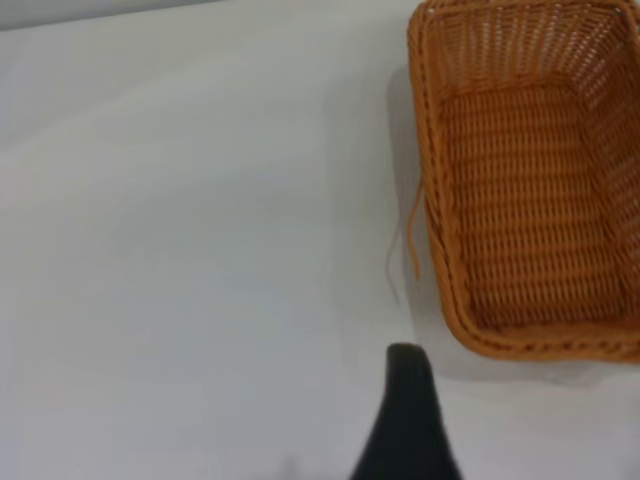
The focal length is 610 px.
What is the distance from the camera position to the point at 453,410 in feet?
1.57

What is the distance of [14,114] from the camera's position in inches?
23.27

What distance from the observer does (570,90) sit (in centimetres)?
57.4

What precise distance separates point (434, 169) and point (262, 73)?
0.23 m

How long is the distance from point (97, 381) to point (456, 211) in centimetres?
33.2

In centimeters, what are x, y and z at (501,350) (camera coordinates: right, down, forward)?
(11.4, 6.8, 40.2)

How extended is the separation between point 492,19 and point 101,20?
38.6cm

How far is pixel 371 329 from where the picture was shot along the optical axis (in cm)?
50.4

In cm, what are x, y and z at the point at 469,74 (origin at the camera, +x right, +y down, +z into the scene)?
(13.2, -16.0, 56.8)

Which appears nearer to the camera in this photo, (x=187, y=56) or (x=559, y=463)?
(x=559, y=463)

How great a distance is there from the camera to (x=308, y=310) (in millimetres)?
511

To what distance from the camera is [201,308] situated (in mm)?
514

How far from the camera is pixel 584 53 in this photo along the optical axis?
21.72 inches

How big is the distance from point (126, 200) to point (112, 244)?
4.3 centimetres

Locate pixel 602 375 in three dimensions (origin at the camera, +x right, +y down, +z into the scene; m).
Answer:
(0.217, 0.101, 0.488)

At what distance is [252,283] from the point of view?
1.711 feet

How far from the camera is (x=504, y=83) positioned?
57.5 centimetres

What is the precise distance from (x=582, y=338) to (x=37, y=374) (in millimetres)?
413

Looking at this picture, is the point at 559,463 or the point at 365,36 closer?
the point at 559,463

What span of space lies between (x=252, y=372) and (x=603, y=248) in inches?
12.23
